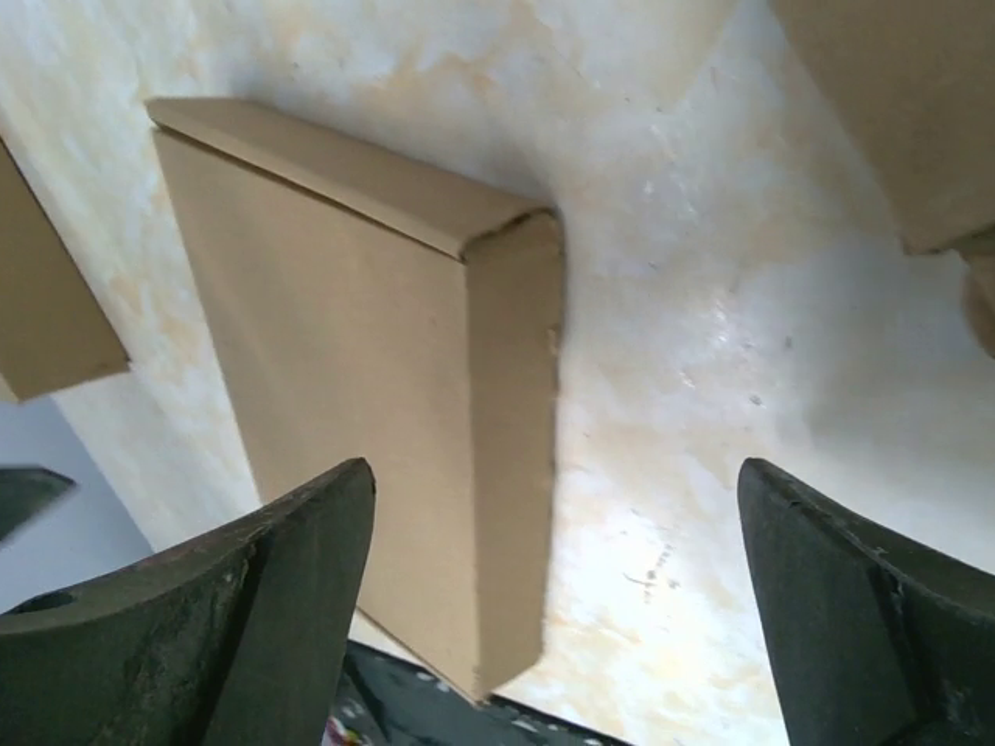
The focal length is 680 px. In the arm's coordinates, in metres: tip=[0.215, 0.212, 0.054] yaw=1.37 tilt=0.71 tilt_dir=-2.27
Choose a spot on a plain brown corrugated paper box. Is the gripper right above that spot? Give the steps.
Plain brown corrugated paper box: pixel (378, 268)
Where the gripper would land: (654, 390)
Error right in the image ~ -0.063 m
Error up in the image ~ 0.029 m
Image right, in the arm's axes = (cos(yaw), sin(yaw)) = (cos(1.37), sin(1.37)) = (0.199, 0.980)
Image up, in the arm's axes = (-sin(yaw), cos(yaw)) = (-0.980, 0.199)
Move = error right * image right + error up * image up = -0.063 * (0.199, 0.980) + 0.029 * (-0.980, 0.199) = (-0.041, -0.056) m
Goal = tip + move = (0.215, 0.212) + (-0.041, -0.056) = (0.174, 0.156) m
Distance to move = sqrt((-0.041)**2 + (-0.056)**2) = 0.069 m
Lined up (within 0.02 m)? 0.069 >= 0.02, so no
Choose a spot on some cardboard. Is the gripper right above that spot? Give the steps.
Cardboard: pixel (17, 341)
Where the gripper would land: (654, 390)
Error right in the image ~ -0.375 m
Error up in the image ~ -0.086 m, after correcting for the viewing angle (in raw pixels, the point is above the landing spot)
Image right, in the arm's axes = (cos(yaw), sin(yaw)) = (cos(1.37), sin(1.37)) = (0.199, 0.980)
Image up, in the arm's axes = (-sin(yaw), cos(yaw)) = (-0.980, 0.199)
Move = error right * image right + error up * image up = -0.375 * (0.199, 0.980) + (-0.086) * (-0.980, 0.199) = (0.010, -0.385) m
Goal = tip + move = (0.215, 0.212) + (0.010, -0.385) = (0.225, -0.173) m
Distance to move = sqrt(0.010**2 + (-0.385)**2) = 0.385 m
Lined up (within 0.02 m)? 0.385 >= 0.02, so no
